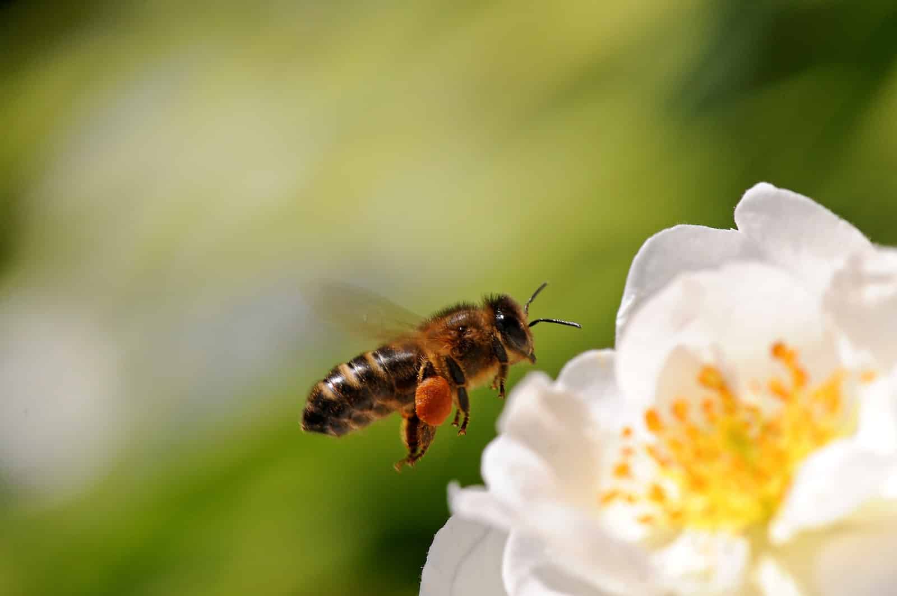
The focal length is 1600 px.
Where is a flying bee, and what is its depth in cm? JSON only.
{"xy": [424, 368], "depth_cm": 8.1}
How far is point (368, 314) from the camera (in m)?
0.083
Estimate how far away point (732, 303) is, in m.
0.060
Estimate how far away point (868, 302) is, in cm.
5.8
